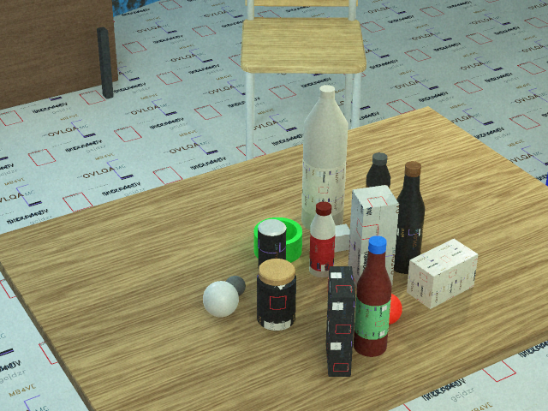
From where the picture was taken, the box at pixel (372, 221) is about 1.99 m away.
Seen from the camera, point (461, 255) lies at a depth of 2.04 m.
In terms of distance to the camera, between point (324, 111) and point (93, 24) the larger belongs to point (93, 24).
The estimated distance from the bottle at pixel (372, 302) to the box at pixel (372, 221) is 0.19 m.
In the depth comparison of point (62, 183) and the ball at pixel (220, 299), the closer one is the ball at pixel (220, 299).
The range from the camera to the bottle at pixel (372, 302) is 1.85 m.
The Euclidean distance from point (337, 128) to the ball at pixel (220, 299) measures 0.42 m.
